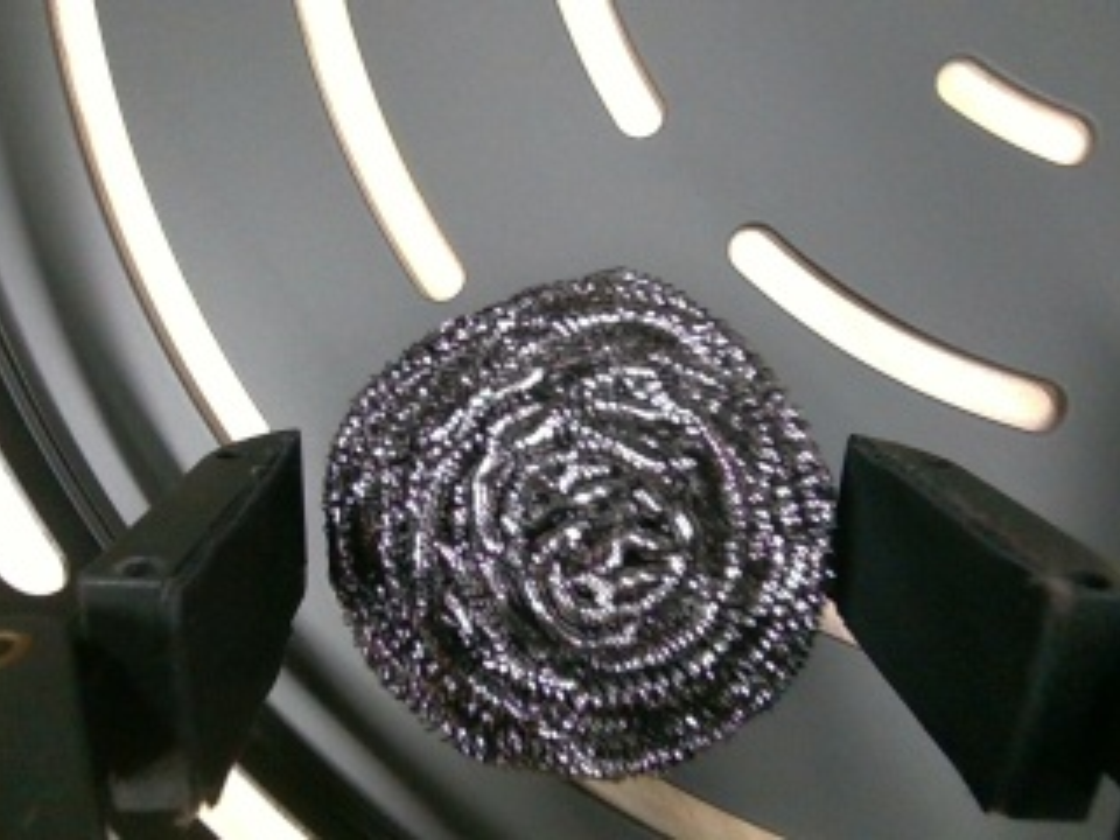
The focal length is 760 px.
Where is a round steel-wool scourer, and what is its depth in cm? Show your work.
Location: (579, 488)
Edges: (374, 671), (782, 399)
Span in the image = sqrt((782 - 374)^2 + (671 - 399)^2) = 490 px
True span ≈ 5.0 cm
Depth = focal length * true span / span in the image = 760 * 5.0 / 490 = 7.8 cm
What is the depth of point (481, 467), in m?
0.076
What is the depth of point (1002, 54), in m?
0.118
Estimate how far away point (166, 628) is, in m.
0.061
